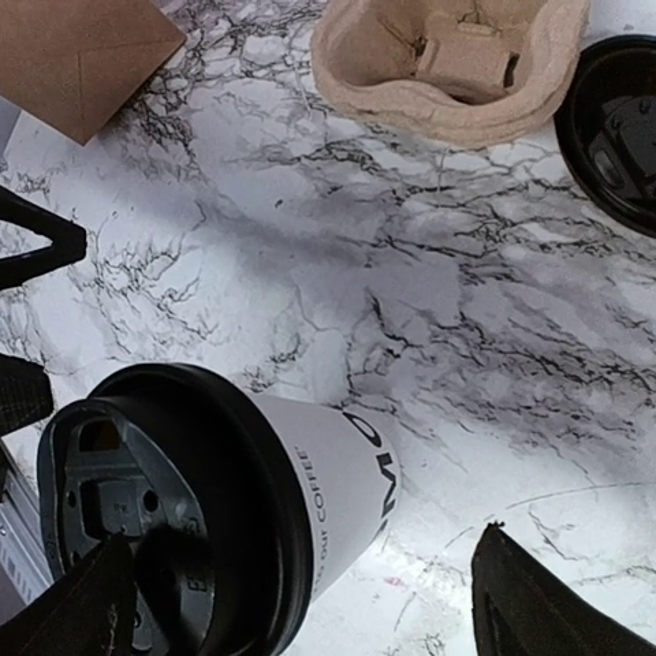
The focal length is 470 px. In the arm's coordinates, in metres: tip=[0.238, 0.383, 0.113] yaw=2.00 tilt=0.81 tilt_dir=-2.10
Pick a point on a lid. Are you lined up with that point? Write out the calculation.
Lid: at (652, 116)
Going straight down, the gripper lands at: (304, 563)
Offset right in the image ≈ 0.113 m
Offset up in the image ≈ 0.143 m
Image right, in the arm's axes = (cos(yaw), sin(yaw)) = (cos(2.00), sin(2.00)) = (-0.416, 0.909)
Image up, in the arm's axes = (-sin(yaw), cos(yaw)) = (-0.909, -0.416)
Move = offset right × image right + offset up × image up = 0.113 × (-0.416, 0.909) + 0.143 × (-0.909, -0.416) = (-0.177, 0.043) m
Goal = tip + move = (0.238, 0.383) + (-0.177, 0.043) = (0.061, 0.426) m
Distance to move = √((-0.177)² + 0.043²) = 0.182 m
Lined up (within 0.02 m)? 0.182 ≥ 0.02, so no
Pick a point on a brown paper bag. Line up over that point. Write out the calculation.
Brown paper bag: at (69, 60)
Going straight down, the gripper lands at: (304, 563)
Offset right in the image ≈ -0.203 m
Offset up in the image ≈ 0.267 m
Image right, in the arm's axes = (cos(yaw), sin(yaw)) = (cos(2.00), sin(2.00)) = (-0.416, 0.909)
Image up, in the arm's axes = (-sin(yaw), cos(yaw)) = (-0.909, -0.416)
Move = offset right × image right + offset up × image up = -0.203 × (-0.416, 0.909) + 0.267 × (-0.909, -0.416) = (-0.158, -0.296) m
Goal = tip + move = (0.238, 0.383) + (-0.158, -0.296) = (0.080, 0.087) m
Distance to move = √((-0.158)² + (-0.296)²) = 0.336 m
Lined up to begin with (within 0.02 m)? 0.336 ≥ 0.02, so no
